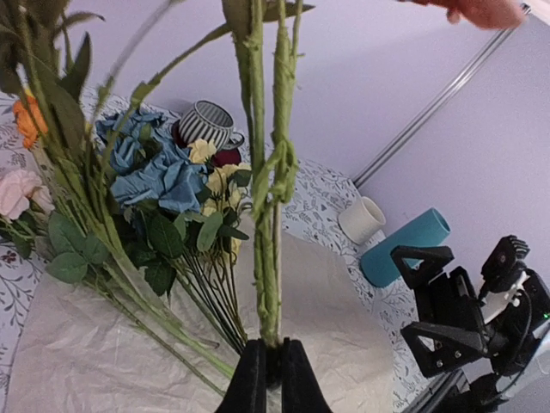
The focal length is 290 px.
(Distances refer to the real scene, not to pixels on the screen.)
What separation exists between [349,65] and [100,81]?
1.854 feet

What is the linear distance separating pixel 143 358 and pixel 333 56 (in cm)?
67.7

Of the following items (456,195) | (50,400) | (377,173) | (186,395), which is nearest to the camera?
(50,400)

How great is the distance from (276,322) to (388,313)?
2.023 ft

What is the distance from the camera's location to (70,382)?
0.190 metres

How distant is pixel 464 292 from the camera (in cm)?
25.8

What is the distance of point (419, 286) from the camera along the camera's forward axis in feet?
1.012

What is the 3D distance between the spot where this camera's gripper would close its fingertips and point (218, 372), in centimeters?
25.7

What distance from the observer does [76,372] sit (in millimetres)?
201

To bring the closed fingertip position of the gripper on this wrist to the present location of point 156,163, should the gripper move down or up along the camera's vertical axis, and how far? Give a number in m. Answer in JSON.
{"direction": "up", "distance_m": 0.089}

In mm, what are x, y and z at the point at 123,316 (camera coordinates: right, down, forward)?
(-162, 123, 274)

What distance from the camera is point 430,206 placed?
83.6 centimetres

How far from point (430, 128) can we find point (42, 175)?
1.027 meters

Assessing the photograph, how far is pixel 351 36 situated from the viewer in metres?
0.584

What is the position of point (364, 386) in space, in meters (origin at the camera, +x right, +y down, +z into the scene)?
(0.144, 0.286, 0.380)

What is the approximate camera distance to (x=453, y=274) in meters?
0.286

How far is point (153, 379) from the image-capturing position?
0.247 m

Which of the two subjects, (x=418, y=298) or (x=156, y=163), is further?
(x=418, y=298)

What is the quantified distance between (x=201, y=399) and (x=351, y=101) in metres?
0.747

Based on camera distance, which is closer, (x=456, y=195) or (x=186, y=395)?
(x=186, y=395)

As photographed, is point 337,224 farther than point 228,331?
Yes

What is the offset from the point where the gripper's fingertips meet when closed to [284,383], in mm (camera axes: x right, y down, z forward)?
(3, -3, -25)

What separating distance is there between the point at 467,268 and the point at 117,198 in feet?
2.838

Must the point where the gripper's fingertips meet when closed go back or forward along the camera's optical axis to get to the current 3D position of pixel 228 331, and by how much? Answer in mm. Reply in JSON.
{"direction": "forward", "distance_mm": 209}

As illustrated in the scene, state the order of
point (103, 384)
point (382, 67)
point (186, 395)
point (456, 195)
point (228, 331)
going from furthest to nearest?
point (456, 195)
point (382, 67)
point (228, 331)
point (186, 395)
point (103, 384)

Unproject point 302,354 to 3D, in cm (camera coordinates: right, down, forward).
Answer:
(0.9, 4.6, 8.0)

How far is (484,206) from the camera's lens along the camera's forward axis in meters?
0.695
